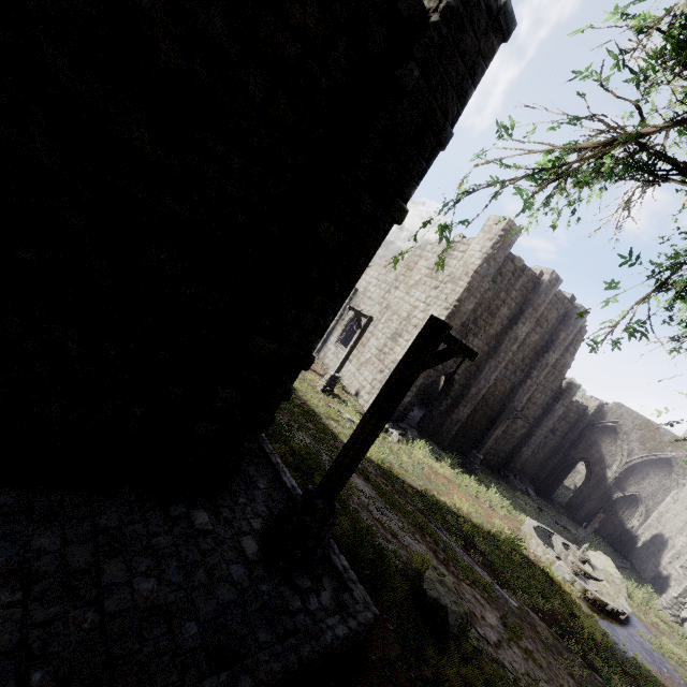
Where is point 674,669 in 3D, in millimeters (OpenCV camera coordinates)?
(11072, 10892, 11484)

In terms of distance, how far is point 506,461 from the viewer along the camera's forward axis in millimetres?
26422

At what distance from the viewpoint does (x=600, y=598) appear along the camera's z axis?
40.7 feet

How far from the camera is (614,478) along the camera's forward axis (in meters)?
27.3

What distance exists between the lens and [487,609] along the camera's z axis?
8.90 metres

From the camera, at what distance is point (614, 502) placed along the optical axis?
27.5 metres

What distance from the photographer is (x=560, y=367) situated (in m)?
24.3

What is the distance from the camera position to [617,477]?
27.1m

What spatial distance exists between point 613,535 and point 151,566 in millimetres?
35419

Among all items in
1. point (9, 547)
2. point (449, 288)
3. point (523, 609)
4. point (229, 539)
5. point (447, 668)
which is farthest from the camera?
point (449, 288)

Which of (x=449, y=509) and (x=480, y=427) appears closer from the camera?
(x=449, y=509)

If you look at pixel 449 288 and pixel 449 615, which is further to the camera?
pixel 449 288

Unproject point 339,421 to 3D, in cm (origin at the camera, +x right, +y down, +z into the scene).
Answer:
(-17, 356, 1570)

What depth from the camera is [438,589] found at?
8.22 meters

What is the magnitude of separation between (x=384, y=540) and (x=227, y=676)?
595 cm

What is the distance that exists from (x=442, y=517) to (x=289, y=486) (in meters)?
7.46

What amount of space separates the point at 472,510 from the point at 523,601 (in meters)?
3.98

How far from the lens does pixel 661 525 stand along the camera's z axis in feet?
82.3

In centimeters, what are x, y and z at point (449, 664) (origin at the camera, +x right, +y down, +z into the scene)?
(202, 613, 655)

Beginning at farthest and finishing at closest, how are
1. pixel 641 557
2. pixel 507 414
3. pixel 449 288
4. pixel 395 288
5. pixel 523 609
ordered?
pixel 641 557 > pixel 395 288 > pixel 507 414 > pixel 449 288 > pixel 523 609

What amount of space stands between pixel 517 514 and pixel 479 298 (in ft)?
37.9

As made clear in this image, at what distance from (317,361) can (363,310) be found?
192 inches

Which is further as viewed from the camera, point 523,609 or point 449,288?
point 449,288
